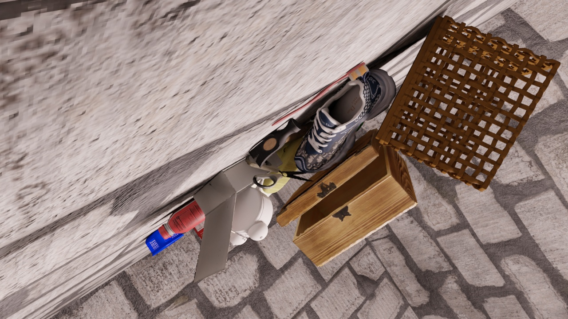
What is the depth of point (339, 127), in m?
0.760
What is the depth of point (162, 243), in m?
1.239
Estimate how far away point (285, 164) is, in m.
1.076
